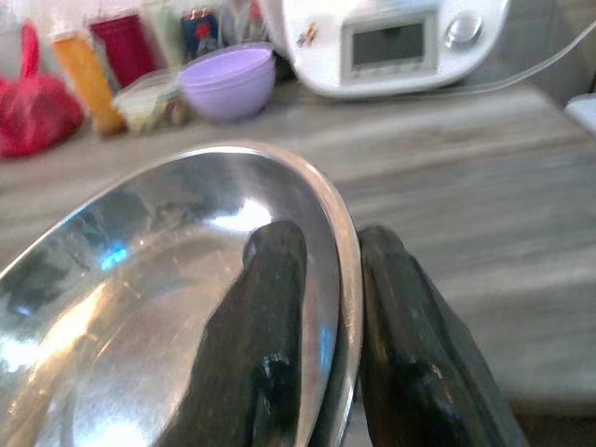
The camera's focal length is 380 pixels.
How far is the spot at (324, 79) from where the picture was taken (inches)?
~18.9 in
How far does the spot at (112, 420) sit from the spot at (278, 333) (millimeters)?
~109 mm
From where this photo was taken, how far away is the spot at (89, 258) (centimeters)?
~17.6 cm
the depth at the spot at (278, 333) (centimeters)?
~6.1 cm
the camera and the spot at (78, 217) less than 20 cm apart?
yes
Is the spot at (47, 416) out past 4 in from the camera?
yes
